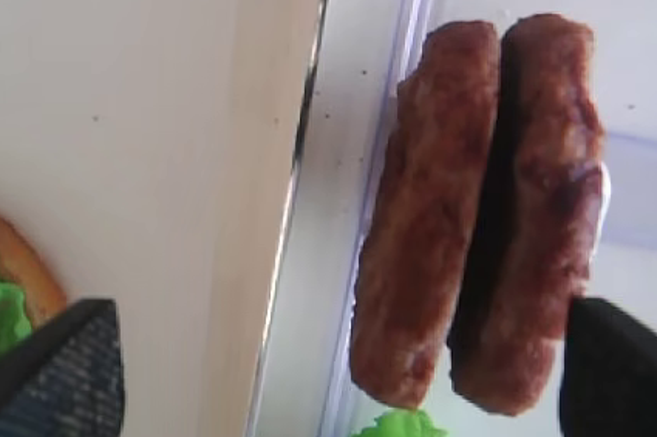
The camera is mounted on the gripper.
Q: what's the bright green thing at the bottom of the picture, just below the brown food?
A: it's a bright green piece with a ruffled edge that looks like lettuce, though only part of it shows.
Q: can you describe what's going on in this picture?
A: two browned sausages lie side by side in a clear container, with something bright green just below them. to the left is a pale surface with part of a brown, bun-like item and more green at the edge. dark gripper fingers poke in from both lower sides.
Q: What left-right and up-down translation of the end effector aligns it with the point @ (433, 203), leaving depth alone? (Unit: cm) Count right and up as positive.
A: [+1.7, +1.5]
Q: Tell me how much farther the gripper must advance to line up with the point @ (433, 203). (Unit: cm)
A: 2.4
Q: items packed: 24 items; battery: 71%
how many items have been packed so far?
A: 24 items
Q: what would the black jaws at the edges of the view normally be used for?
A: they're used for gripping and picking things up.
